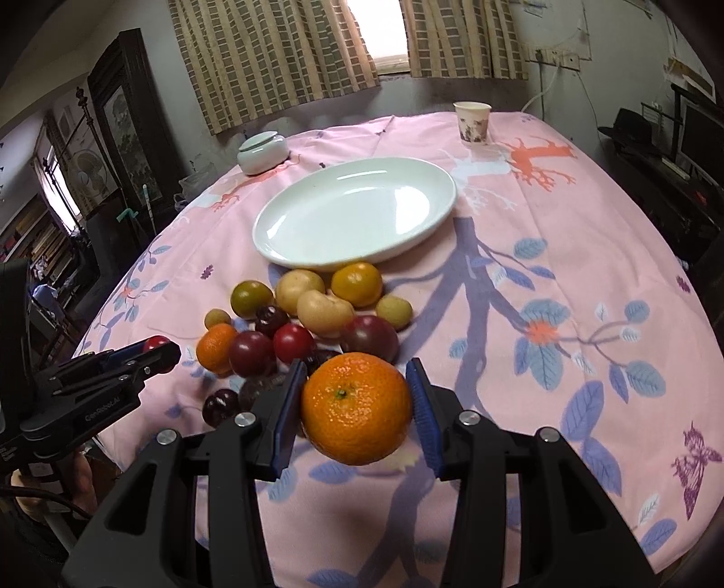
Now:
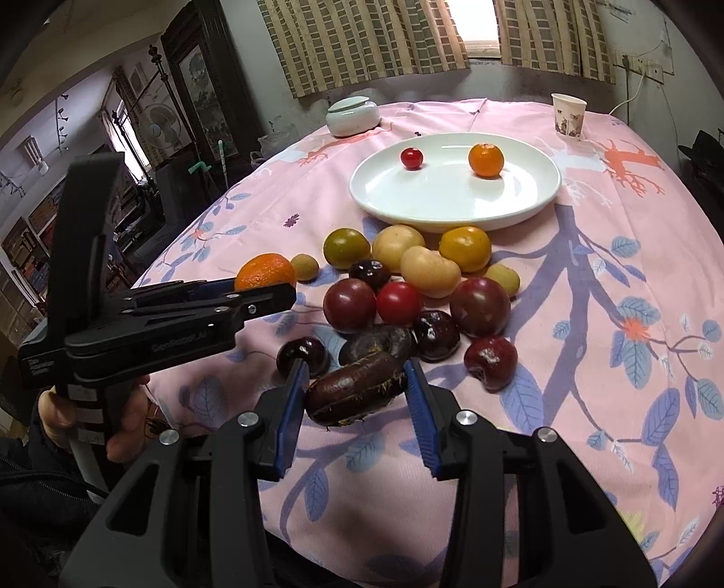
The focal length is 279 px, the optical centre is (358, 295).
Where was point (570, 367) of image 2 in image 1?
[471, 384]
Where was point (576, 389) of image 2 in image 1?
[480, 403]
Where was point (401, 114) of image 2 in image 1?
[309, 143]
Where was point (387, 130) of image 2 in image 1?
[295, 163]
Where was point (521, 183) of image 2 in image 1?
[417, 204]
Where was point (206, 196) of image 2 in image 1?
[136, 244]
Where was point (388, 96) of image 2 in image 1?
[302, 123]
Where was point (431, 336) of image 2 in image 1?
hidden
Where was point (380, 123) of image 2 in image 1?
[289, 156]
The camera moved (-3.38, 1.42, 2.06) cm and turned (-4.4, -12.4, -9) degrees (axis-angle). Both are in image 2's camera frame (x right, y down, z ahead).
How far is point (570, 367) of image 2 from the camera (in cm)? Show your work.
Same point in image 1: (471, 384)
Lens distortion: too large to triangulate
Estimated depth ≈ 13.6 cm
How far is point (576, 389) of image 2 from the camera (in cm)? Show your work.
Same point in image 1: (480, 403)
Lens distortion: too large to triangulate
Estimated depth ≈ 12.6 cm
